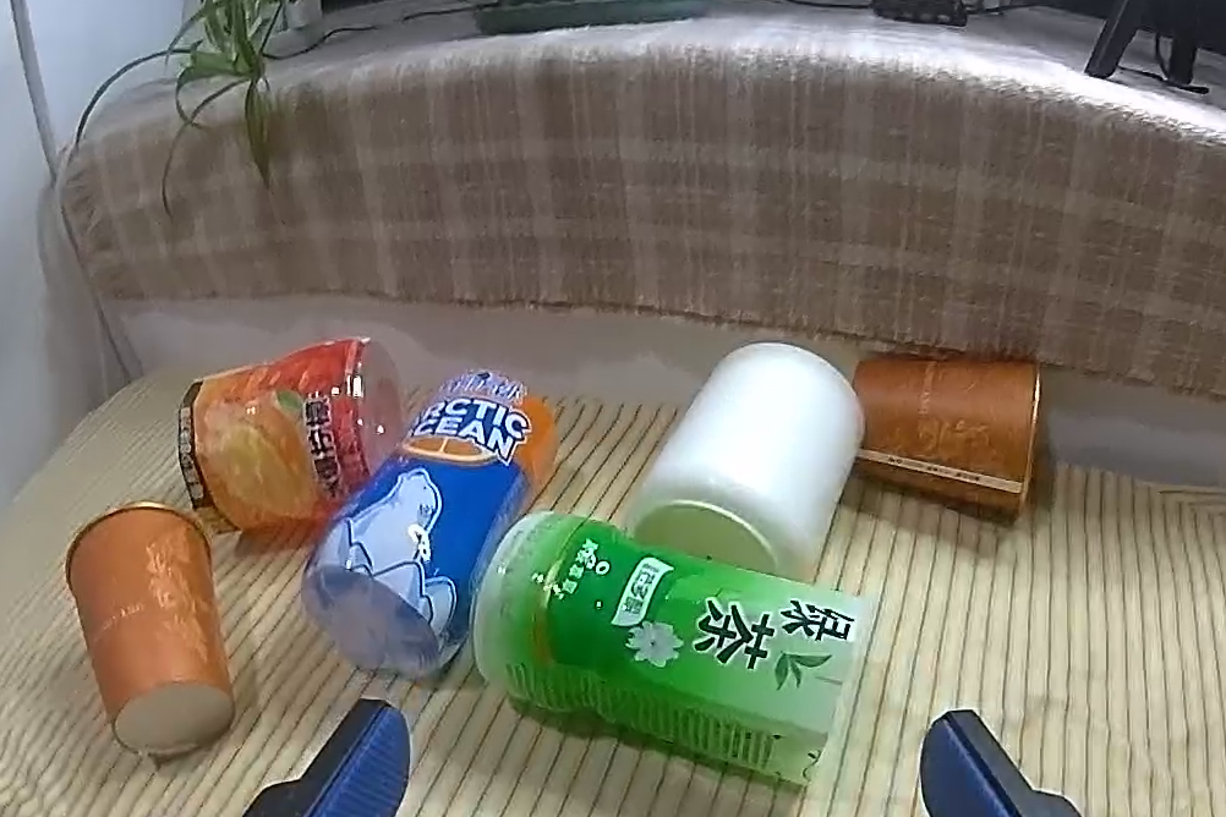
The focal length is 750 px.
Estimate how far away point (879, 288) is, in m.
0.316
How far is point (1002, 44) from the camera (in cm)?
32.7
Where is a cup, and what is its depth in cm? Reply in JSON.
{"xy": [140, 566], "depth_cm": 23.9}
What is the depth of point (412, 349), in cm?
40.7
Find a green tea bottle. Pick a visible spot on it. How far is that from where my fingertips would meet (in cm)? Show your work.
Where the fingertips would meet: at (666, 708), depth ≈ 12.9 cm
Green tea bottle: at (595, 626), depth ≈ 21.9 cm
Forward = object depth − fingertip depth = 21.9 − 12.9 = 9.0 cm
Right of the fingertips ≈ -2.0 cm
Down from the fingertips ≈ 0.1 cm
Straight-line distance = √(forward² + right² + down²) = √(9.0² + (-2.0)² + 0.1²) = 9.2 cm
